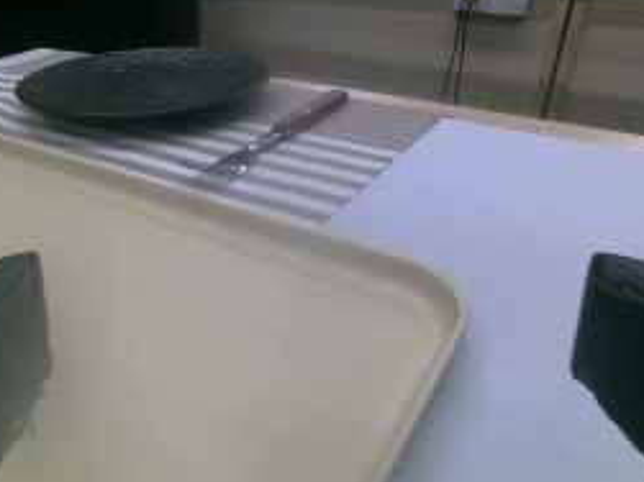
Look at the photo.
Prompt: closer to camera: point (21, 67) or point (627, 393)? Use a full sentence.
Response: From the camera's viewpoint, the closer of point (21, 67) and point (627, 393) is point (627, 393).

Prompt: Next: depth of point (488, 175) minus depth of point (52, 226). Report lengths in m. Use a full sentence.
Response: The extra depth of point (488, 175) over point (52, 226) is 0.078 m.

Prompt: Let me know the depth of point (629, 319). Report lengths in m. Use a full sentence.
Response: The distance between the lens and point (629, 319) is 0.083 m.

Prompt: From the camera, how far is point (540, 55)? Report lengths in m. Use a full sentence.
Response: In this image, the depth of point (540, 55) is roughly 1.406 m.

